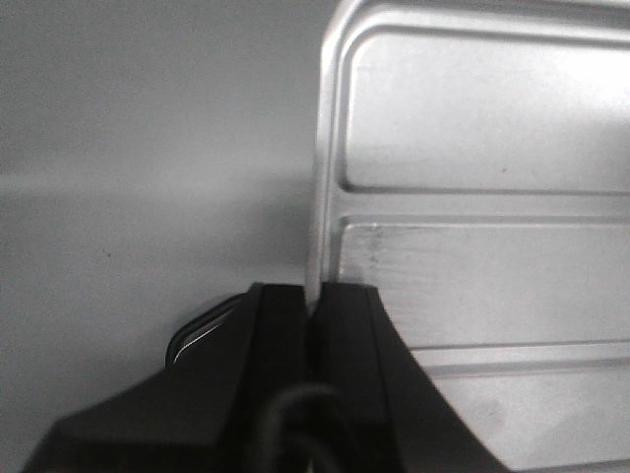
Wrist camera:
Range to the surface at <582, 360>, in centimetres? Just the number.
16.7
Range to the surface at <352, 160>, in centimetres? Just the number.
12.9
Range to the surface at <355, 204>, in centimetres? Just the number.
13.3
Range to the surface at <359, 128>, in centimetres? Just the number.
12.8
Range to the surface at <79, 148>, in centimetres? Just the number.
92.1
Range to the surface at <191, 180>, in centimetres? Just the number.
94.5
